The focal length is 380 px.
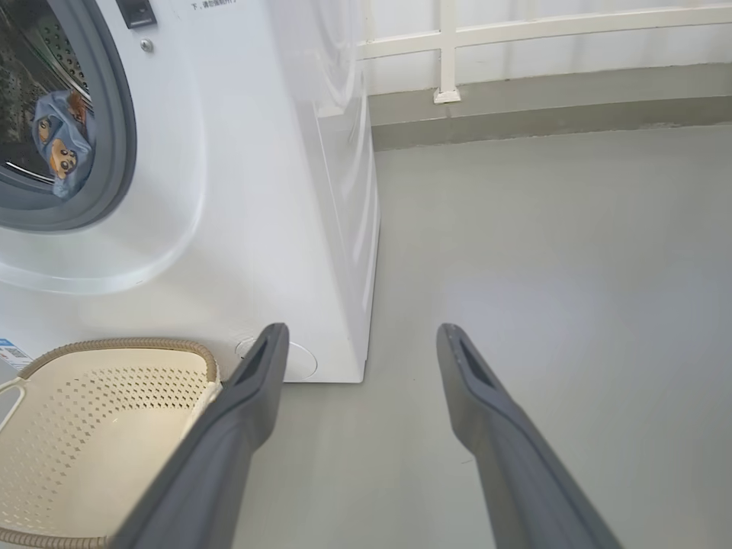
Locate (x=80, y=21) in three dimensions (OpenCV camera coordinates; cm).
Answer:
(-18.4, -16.3, 22.4)

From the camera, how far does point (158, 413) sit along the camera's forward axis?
49.1 centimetres

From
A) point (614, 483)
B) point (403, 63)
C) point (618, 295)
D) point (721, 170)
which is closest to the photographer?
point (614, 483)

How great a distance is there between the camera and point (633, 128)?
2.991ft

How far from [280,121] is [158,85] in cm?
9.2

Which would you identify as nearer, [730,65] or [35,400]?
[35,400]

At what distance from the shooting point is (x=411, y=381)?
48.3 centimetres

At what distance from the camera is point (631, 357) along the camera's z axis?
1.538ft

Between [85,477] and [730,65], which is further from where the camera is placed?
[730,65]

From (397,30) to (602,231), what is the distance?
63.1 cm

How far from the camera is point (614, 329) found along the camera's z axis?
50.2cm

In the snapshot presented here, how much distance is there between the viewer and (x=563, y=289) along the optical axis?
22.24 inches

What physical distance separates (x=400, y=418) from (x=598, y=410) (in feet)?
0.733

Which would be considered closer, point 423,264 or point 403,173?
point 423,264

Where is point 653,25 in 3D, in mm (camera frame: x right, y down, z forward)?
(642, -557, 818)

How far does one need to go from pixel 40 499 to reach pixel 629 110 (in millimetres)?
1299

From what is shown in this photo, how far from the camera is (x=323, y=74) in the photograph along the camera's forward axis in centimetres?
31.6

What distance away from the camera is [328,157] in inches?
12.94

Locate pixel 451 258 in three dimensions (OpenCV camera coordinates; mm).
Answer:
(149, -27, 651)

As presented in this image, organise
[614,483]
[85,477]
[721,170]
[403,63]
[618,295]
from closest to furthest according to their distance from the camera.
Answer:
[614,483] → [85,477] → [618,295] → [721,170] → [403,63]

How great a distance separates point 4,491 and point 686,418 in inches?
29.36

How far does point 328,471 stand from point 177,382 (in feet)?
0.716

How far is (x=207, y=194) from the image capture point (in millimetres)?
296
